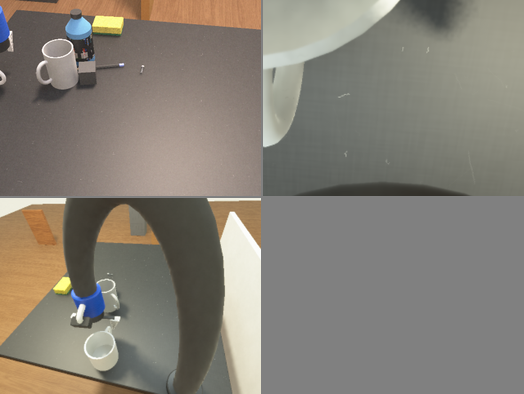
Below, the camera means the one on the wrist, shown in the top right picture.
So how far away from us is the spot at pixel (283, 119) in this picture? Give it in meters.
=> 0.117 meters.
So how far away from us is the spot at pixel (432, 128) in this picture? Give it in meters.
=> 0.180 meters.
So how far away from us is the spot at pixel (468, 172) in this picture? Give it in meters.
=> 0.192 meters.
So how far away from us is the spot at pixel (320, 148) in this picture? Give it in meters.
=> 0.183 meters.
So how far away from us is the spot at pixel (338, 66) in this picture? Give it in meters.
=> 0.165 meters.
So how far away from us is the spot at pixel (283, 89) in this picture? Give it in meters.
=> 0.131 meters.
